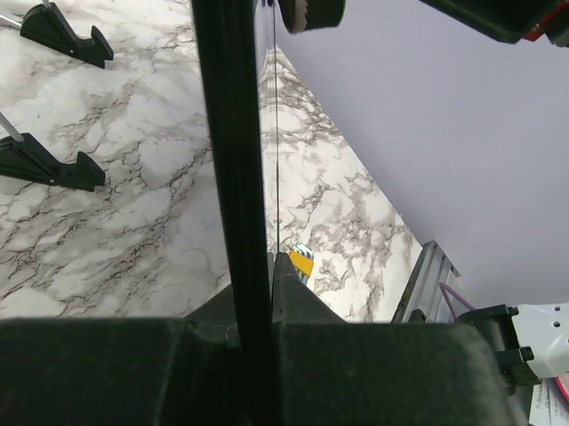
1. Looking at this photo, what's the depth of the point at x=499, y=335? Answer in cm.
Maybe 37.1 cm.
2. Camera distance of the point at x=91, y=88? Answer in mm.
334 mm, roughly.
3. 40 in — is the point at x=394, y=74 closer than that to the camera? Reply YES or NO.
YES
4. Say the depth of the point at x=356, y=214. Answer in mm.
557 mm.
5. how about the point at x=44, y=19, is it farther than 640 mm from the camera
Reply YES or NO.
NO
